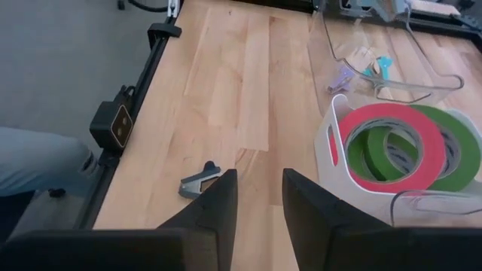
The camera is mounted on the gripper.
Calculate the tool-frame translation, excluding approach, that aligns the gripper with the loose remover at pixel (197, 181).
left: 0.061 metres; down: 0.098 metres
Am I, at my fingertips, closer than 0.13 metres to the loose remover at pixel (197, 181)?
no
